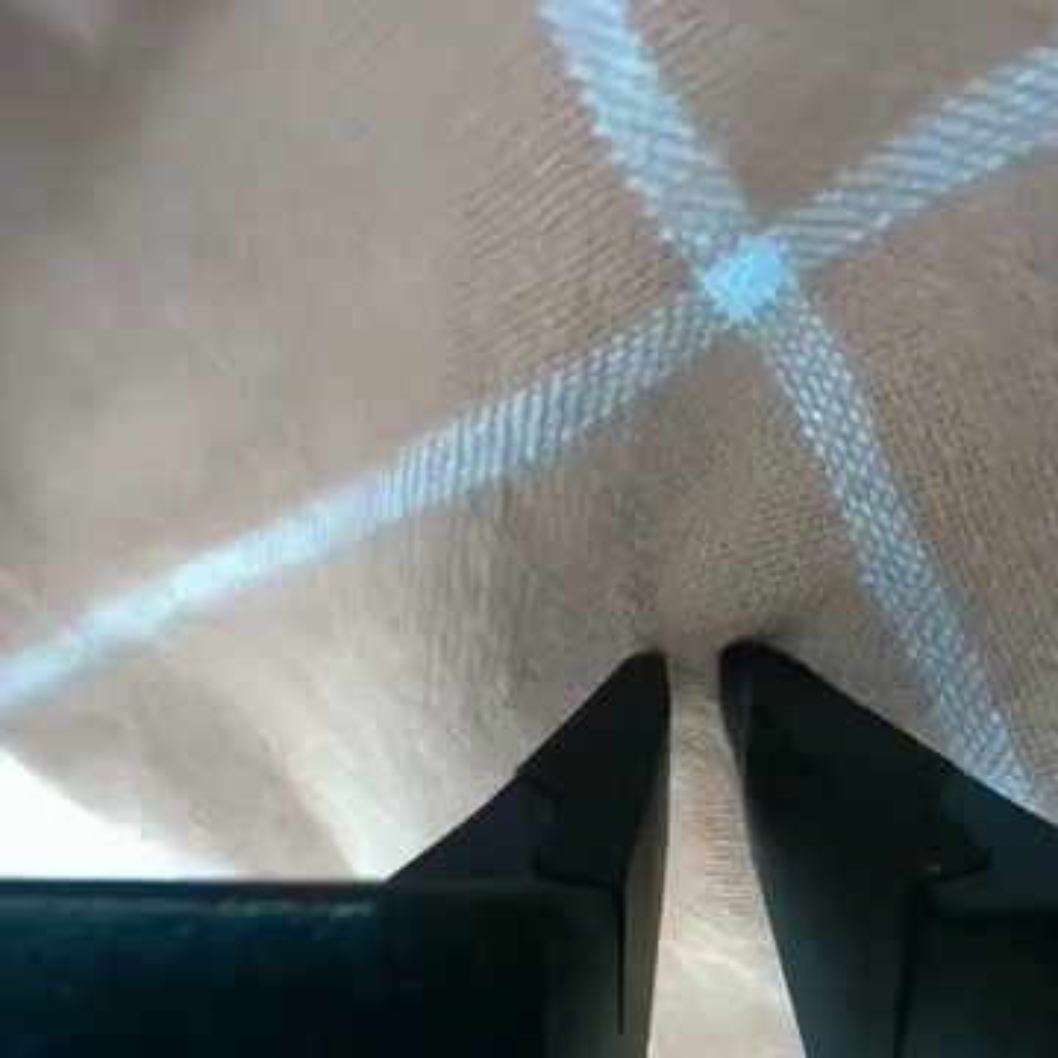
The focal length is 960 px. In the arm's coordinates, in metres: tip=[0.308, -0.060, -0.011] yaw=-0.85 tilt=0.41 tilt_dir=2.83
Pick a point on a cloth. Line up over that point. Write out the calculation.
Cloth: at (695, 683)
Where the gripper would land: (707, 702)
Error right in the image: about -0.001 m
Error up in the image: about 0.003 m
Image right, in the arm's axes = (cos(yaw), sin(yaw)) = (cos(-0.85), sin(-0.85)) = (0.660, -0.751)
Image up, in the arm's axes = (-sin(yaw), cos(yaw)) = (0.751, 0.660)
Move = error right * image right + error up * image up = -0.001 * (0.660, -0.751) + 0.003 * (0.751, 0.660) = (0.002, 0.003) m
New position = tip + move = (0.308, -0.060) + (0.002, 0.003) = (0.310, -0.057) m
Length of the move = sqrt(0.002^2 + 0.003^2) = 0.004 m
Already lined up (within 0.02 m)? 0.004 < 0.02, so yes
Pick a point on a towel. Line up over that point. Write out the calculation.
Towel: at (695, 624)
Where the gripper would land: (707, 702)
Error right in the image: about -0.001 m
Error up in the image: about 0.012 m
Image right, in the arm's axes = (cos(yaw), sin(yaw)) = (cos(-0.85), sin(-0.85)) = (0.660, -0.751)
Image up, in the arm's axes = (-sin(yaw), cos(yaw)) = (0.751, 0.660)
Move = error right * image right + error up * image up = -0.001 * (0.660, -0.751) + 0.012 * (0.751, 0.660) = (0.008, 0.009) m
New position = tip + move = (0.308, -0.060) + (0.008, 0.009) = (0.316, -0.051) m
Length of the move = sqrt(0.008^2 + 0.009^2) = 0.012 m
Already lined up (within 0.02 m)? 0.012 < 0.02, so yes
